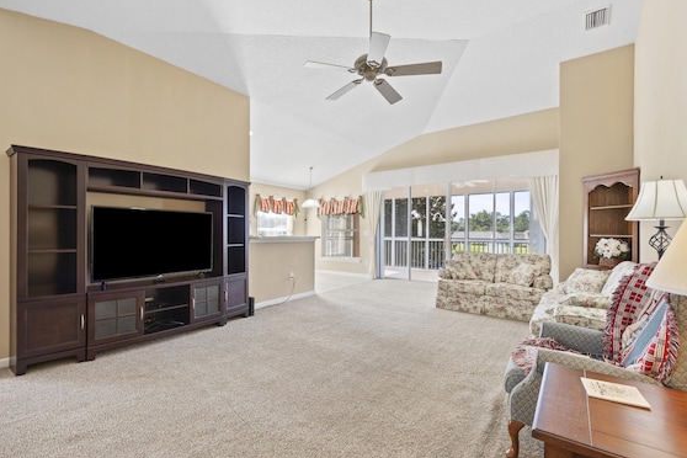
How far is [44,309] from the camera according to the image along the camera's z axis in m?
2.92

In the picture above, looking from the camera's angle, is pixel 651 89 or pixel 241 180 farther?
pixel 241 180

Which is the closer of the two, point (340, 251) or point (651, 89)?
point (651, 89)

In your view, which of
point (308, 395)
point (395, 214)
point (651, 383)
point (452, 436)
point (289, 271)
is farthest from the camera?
point (395, 214)

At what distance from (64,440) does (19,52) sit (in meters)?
3.26

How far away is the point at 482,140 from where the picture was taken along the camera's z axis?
7425mm

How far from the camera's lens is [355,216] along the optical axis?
9.56 meters

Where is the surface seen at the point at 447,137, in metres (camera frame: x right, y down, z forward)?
(2.32, -2.05, 7.92)

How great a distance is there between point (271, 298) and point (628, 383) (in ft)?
15.5

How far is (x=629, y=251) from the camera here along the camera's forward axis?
14.5ft

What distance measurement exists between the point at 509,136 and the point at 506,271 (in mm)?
3126

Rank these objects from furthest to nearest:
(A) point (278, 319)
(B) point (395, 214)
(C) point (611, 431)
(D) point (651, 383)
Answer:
(B) point (395, 214) > (A) point (278, 319) > (D) point (651, 383) > (C) point (611, 431)

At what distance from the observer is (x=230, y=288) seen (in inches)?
177

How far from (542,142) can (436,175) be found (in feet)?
6.85

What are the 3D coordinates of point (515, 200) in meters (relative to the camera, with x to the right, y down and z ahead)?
(3.42, -0.58, 7.11)

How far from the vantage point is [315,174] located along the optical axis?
9.46 metres

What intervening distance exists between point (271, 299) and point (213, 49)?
3.56 metres

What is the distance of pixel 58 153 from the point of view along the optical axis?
2957 millimetres

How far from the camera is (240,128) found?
501 centimetres

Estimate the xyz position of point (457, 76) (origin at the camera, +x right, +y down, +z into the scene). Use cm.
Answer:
(177, -237, 552)

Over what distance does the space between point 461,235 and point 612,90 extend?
3.79 meters

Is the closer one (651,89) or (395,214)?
(651,89)

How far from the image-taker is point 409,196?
28.1 feet
